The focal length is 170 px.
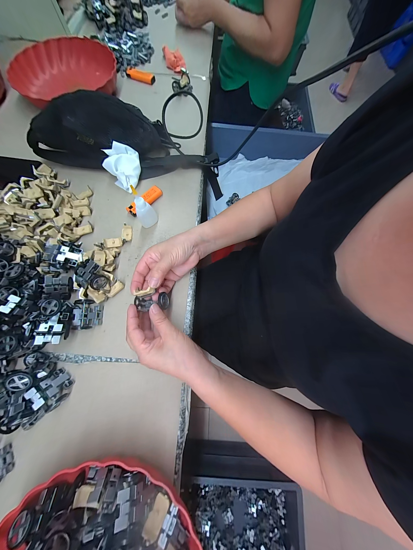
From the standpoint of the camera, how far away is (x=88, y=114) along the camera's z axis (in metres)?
0.324

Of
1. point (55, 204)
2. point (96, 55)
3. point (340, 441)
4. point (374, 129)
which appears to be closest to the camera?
point (374, 129)

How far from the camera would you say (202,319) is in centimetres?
44.7

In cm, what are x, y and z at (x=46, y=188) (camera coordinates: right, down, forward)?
(-31.8, -17.2, 34.5)

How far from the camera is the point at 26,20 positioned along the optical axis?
51.8 cm

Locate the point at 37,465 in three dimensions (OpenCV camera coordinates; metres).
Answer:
(-0.238, 0.269, 0.244)

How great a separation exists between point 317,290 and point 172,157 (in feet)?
1.262

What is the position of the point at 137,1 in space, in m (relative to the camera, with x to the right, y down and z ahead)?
(-0.238, -0.936, 0.593)

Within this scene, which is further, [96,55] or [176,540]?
[96,55]

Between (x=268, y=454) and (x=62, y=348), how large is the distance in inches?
13.19

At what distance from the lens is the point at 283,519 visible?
705 millimetres

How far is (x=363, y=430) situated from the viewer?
14.7 centimetres

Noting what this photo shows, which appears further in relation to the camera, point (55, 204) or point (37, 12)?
point (37, 12)

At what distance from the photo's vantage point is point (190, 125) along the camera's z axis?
19.37 inches

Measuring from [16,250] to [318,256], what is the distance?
0.475 m

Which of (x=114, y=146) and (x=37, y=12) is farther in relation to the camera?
(x=37, y=12)

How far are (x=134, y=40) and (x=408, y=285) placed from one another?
0.899 metres

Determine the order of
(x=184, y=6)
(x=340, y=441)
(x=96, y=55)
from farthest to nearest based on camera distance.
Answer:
(x=184, y=6) → (x=96, y=55) → (x=340, y=441)

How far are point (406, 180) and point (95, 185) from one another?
0.487 m

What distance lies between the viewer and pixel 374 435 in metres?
0.140

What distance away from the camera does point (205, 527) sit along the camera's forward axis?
2.215ft

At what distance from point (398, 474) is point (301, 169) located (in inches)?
13.28

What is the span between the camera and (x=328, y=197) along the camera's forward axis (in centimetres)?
18.2
